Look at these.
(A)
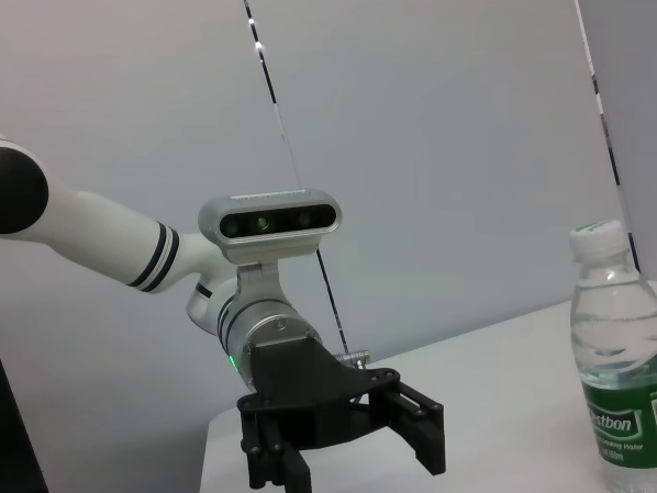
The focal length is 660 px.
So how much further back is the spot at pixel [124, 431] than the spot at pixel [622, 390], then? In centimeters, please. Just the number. 43.0
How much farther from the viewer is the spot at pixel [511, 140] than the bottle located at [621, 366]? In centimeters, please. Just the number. 45.4
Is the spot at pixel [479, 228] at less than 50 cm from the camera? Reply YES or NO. NO.
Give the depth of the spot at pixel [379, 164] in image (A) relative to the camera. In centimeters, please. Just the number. 83.6
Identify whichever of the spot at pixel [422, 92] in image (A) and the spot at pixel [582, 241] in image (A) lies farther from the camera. spot at pixel [422, 92] in image (A)
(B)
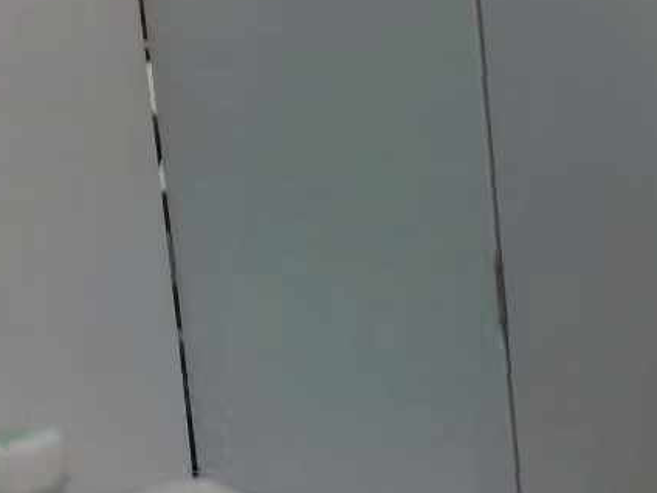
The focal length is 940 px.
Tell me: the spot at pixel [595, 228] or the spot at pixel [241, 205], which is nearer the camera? spot at pixel [595, 228]
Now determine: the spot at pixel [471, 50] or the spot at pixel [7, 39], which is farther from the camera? spot at pixel [7, 39]
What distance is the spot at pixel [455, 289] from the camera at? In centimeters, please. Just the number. 58.1
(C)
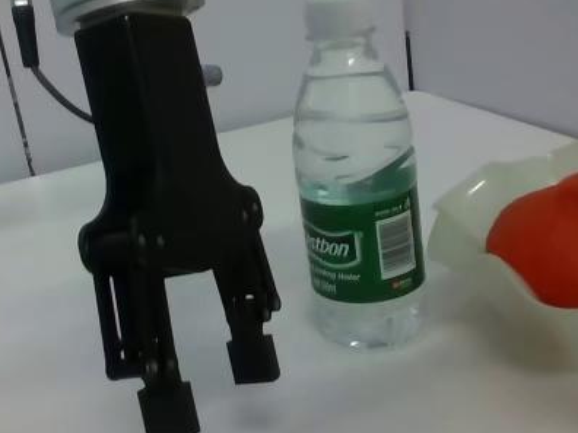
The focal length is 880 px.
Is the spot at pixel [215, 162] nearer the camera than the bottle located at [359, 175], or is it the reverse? spot at pixel [215, 162]
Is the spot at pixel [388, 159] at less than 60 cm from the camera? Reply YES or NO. YES.
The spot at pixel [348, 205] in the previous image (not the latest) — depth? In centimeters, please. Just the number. 65.4
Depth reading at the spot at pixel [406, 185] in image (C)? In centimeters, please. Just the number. 42.7
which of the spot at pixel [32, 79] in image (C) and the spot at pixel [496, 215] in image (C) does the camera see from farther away spot at pixel [32, 79] in image (C)
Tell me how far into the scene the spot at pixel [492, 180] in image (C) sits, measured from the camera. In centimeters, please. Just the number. 52.1
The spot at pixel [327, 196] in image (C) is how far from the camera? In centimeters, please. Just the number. 42.4
